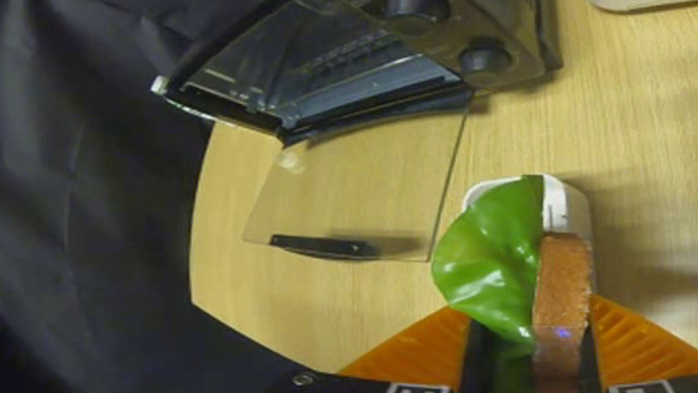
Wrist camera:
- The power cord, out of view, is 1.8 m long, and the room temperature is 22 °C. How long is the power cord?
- The power cord is 1.8 m long.
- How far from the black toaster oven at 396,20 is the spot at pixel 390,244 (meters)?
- Approx. 0.220 m.
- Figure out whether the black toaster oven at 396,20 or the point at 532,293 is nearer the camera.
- The point at 532,293.
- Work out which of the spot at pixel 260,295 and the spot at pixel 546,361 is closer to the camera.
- The spot at pixel 546,361.
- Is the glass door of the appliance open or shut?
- Open
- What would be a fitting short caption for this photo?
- Gripper holding items near a toaster oven
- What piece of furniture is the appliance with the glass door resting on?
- Table
